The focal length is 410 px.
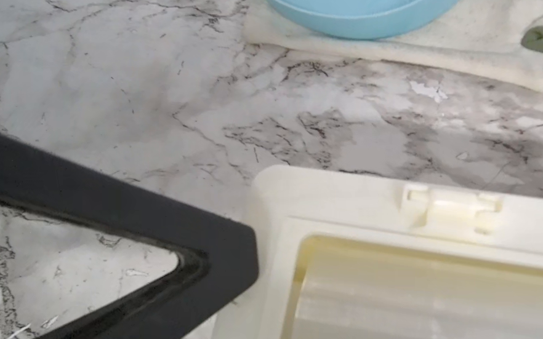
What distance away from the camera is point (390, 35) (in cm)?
23.4

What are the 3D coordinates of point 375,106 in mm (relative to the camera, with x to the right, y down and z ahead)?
(58, -32, 226)

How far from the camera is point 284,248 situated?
124 mm

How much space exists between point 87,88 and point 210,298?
0.673 ft

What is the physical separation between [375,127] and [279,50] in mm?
76

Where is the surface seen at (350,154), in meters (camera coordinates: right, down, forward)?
(0.043, -0.007, 0.216)

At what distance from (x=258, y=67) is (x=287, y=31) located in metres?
0.026

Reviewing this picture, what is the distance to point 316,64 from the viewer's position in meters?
0.247

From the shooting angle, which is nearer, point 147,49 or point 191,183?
point 191,183

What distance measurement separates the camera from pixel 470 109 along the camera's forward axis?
21.3 centimetres

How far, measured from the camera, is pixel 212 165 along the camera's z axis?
23.0 cm

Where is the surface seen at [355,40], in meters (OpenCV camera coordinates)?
(0.049, -0.067, 0.239)

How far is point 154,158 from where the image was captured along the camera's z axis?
0.240 m

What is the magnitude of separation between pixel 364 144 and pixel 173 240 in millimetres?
143

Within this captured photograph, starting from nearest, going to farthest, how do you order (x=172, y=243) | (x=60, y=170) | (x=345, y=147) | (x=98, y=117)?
1. (x=60, y=170)
2. (x=172, y=243)
3. (x=345, y=147)
4. (x=98, y=117)

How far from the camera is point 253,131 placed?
23.5 cm

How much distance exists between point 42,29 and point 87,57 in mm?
43

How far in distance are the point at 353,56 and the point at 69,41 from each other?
179 mm

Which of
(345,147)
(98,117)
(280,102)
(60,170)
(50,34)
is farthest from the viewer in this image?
(50,34)

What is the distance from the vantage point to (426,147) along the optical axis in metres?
0.208

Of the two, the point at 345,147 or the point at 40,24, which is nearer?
the point at 345,147

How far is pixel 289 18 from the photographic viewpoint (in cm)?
25.0
